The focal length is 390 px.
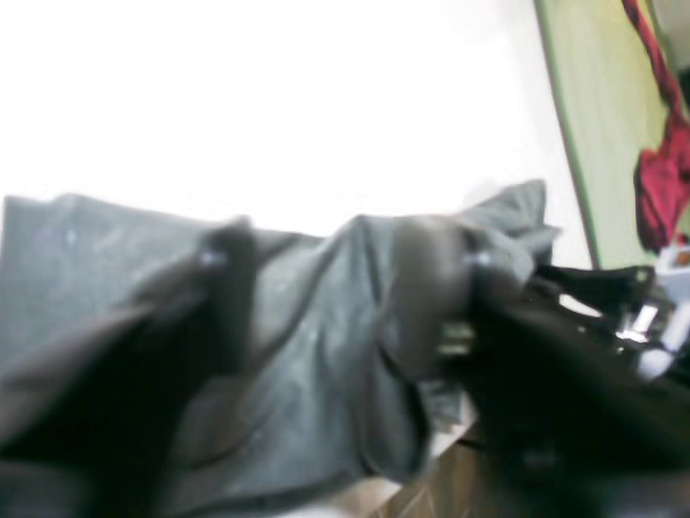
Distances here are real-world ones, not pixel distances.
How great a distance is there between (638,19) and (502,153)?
907mm

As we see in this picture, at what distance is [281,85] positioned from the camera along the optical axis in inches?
9.50

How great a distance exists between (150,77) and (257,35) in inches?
3.07

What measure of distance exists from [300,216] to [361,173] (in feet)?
0.218

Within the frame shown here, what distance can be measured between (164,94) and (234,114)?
1.50 inches

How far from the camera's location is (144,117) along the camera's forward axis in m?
0.182

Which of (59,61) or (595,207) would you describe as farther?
(595,207)

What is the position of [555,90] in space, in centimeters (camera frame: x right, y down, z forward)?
(27.3, -21.9, 51.5)

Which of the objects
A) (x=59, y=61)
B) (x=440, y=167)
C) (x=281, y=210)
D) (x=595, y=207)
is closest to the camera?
(x=59, y=61)

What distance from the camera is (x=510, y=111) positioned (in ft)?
1.401

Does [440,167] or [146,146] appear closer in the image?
[146,146]

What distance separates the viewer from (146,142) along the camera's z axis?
0.180 m

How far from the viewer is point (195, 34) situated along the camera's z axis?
0.206m

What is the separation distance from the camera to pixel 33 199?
147 mm

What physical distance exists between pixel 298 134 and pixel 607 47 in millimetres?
749

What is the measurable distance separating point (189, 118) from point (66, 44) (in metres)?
0.057

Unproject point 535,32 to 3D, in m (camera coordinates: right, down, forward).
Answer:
(0.238, -0.285, 0.497)

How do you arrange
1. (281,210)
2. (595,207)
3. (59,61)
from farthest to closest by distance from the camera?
1. (595,207)
2. (281,210)
3. (59,61)

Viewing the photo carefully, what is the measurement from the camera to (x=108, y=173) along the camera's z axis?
16.6cm

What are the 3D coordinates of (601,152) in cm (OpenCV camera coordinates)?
(38.1, -15.8, 59.1)

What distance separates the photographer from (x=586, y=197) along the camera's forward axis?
52.3 cm

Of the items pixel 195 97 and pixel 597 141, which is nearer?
pixel 195 97

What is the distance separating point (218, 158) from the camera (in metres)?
0.206
